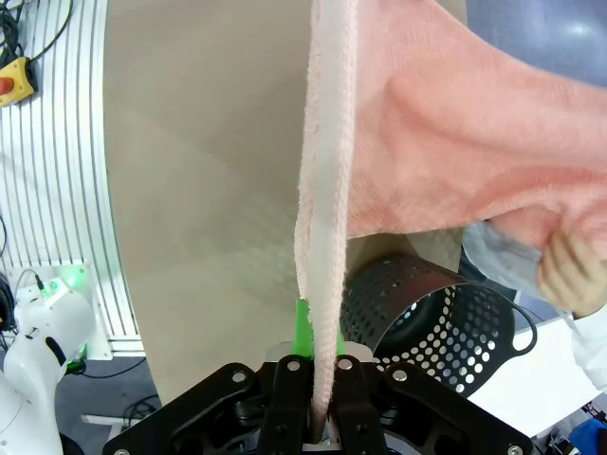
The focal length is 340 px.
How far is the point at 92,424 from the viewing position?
64.86 inches

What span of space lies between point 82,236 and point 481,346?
770 mm

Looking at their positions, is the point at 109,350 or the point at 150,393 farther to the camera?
the point at 150,393

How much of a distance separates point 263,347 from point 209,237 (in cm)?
22.2

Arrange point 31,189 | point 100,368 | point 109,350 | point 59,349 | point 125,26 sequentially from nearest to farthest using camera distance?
point 125,26 < point 59,349 < point 31,189 < point 109,350 < point 100,368

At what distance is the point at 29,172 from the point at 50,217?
108 mm

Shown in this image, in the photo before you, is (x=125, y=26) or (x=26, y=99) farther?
(x=26, y=99)

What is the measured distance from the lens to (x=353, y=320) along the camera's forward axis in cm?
49.0

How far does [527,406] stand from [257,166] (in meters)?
1.11

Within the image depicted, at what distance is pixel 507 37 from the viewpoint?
1366 millimetres

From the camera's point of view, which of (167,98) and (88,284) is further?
(88,284)

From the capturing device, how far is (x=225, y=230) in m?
0.51

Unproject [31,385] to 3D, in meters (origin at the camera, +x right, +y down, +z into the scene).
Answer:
(-0.443, 0.246, 0.384)

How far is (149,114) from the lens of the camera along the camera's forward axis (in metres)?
0.44

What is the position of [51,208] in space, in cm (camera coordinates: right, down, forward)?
(-52.3, -5.3, 56.8)

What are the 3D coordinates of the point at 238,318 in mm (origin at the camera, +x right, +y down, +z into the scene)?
(-113, 144, 559)

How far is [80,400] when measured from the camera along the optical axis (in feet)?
5.22

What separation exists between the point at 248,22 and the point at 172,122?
7.33 inches

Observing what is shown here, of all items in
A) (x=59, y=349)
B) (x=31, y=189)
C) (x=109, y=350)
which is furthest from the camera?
(x=109, y=350)

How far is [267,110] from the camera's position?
47.3 cm

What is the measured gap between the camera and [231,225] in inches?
20.16

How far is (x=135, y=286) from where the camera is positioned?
0.51 metres

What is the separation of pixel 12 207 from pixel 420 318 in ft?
2.91
